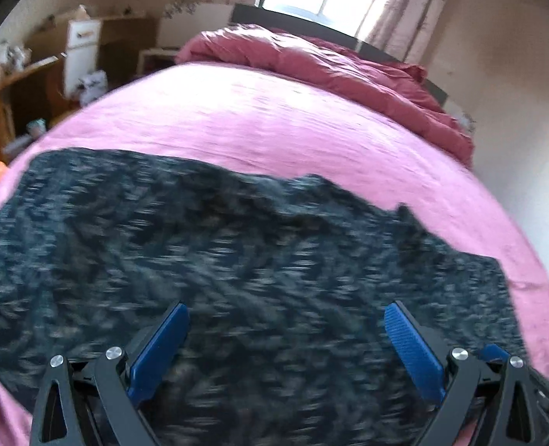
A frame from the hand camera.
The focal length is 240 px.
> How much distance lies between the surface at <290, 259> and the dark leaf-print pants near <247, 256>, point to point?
About 3.2 centimeters apart.
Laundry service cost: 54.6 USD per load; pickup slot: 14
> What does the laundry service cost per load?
The laundry service costs 54.6 USD per load.
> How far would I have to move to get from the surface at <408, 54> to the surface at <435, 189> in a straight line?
Roughly 173.9 centimeters.
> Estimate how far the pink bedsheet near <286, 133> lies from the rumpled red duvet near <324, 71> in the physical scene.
approx 75.6 centimeters
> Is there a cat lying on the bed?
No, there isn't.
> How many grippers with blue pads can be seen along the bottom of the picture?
There are two grippers with blue pads.
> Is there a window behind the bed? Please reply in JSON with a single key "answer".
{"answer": "yes"}
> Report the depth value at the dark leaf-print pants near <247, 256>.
Depth: 16.4 centimeters.
